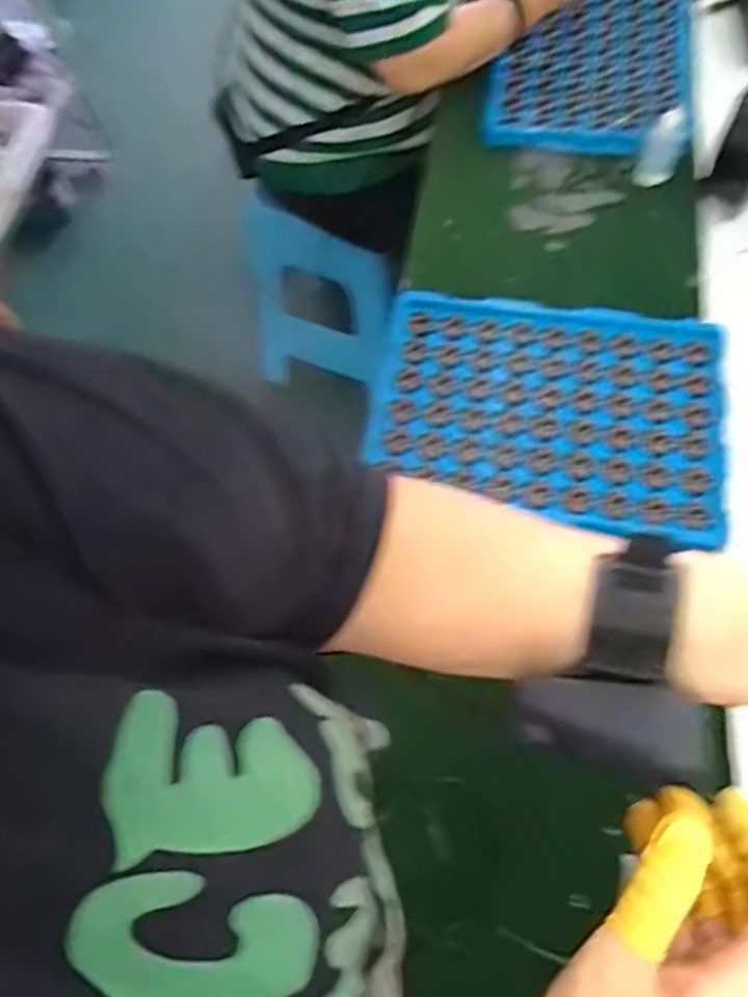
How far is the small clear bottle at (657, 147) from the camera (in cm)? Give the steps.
Edge pixels: (680, 106), (645, 187)
True size ≈ 11.1 cm
Size in pixels = √((680 - 645)² + (187 - 106)²) = 88 px
Focal length ≈ 690 px
Depth = focal length · true size / size in pixels = 690 · 11.1 / 88 = 87.0 cm
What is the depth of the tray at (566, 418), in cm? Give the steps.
Edge pixels: (379, 377), (724, 441)
True size ≈ 37.9 cm
Size in pixels = √((724 - 379)² + (441 - 377)²) = 351 px
Depth = focal length · true size / size in pixels = 690 · 37.9 / 351 = 74.5 cm
